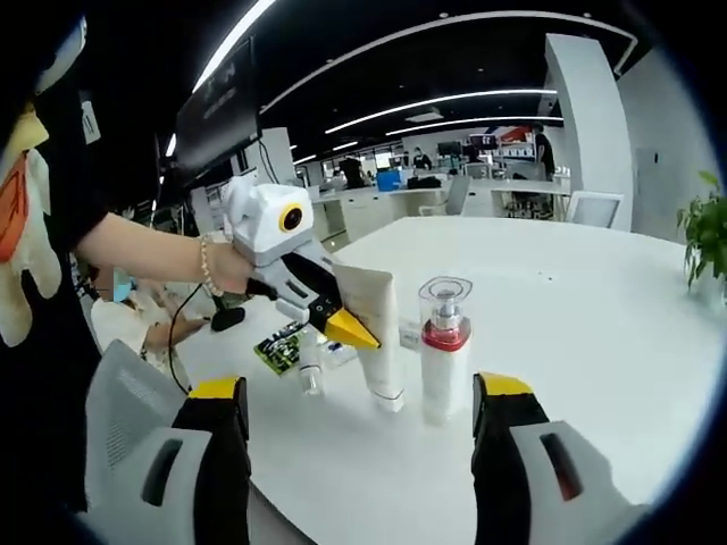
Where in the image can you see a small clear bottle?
(308, 362)

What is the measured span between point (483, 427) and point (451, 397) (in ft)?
0.526

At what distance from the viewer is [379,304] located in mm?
193

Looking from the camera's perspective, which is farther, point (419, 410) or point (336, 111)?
point (336, 111)

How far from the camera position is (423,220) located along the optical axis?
43.91 inches

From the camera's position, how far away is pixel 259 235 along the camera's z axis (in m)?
0.196

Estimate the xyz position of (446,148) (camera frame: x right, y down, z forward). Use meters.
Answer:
(2.109, -3.045, 4.995)

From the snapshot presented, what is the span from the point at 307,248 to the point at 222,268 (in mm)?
103

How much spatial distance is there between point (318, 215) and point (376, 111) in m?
2.961

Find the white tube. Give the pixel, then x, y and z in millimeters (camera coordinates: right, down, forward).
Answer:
[378,335], at (16, 54, 204)

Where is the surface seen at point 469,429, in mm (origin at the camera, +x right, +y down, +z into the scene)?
(122, 175, 205)

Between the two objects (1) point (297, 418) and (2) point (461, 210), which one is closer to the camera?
(1) point (297, 418)

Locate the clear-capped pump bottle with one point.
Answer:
[444, 349]

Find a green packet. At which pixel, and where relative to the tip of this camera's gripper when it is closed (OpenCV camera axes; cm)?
[280,349], offset (-16.0, 8.5, 28.3)

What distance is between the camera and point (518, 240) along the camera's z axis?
66.6 centimetres

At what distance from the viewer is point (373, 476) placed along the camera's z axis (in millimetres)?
180

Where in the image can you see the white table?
(592, 329)

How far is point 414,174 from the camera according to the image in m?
3.239

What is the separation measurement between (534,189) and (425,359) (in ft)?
8.268

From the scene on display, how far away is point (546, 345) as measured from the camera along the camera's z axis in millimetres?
273

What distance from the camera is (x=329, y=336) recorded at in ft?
0.688

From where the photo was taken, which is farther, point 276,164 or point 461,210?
point 276,164
